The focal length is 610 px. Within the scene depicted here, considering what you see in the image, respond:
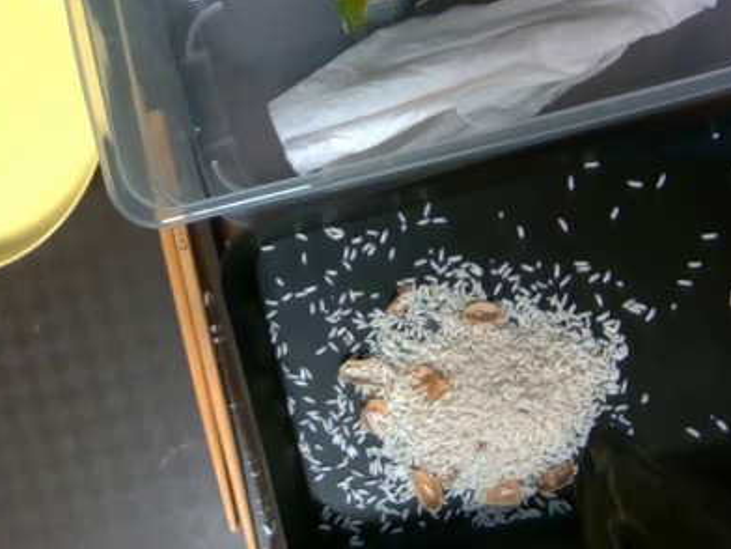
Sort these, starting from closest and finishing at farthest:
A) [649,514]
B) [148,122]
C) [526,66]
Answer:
[649,514] → [148,122] → [526,66]

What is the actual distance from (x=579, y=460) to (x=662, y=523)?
250 mm

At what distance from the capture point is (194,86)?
0.30 m

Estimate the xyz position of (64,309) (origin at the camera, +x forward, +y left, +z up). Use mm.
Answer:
(309, 163, -19)

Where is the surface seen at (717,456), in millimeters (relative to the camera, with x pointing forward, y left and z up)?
(319, -165, -86)

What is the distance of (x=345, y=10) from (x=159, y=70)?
0.302ft

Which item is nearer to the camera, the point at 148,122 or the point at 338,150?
the point at 148,122

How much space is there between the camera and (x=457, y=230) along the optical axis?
0.31 metres

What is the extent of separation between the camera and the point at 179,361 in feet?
1.02

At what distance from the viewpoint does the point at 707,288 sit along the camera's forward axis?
0.31 m

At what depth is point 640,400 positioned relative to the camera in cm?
31.5

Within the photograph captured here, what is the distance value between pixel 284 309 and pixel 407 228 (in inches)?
2.92

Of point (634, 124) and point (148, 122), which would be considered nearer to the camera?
point (148, 122)

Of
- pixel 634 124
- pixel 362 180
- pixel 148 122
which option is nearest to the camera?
pixel 148 122

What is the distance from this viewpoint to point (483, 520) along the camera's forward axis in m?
0.32

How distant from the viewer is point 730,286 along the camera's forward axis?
31.1cm

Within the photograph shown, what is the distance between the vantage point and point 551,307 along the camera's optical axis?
310 millimetres

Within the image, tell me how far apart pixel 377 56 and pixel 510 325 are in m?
0.14

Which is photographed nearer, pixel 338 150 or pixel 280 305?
pixel 338 150

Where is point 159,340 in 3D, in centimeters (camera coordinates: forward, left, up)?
(31.1, 11.0, -3.5)

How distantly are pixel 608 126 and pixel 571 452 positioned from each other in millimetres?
159

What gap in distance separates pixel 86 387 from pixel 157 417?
43 millimetres

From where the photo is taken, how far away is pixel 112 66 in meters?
0.21
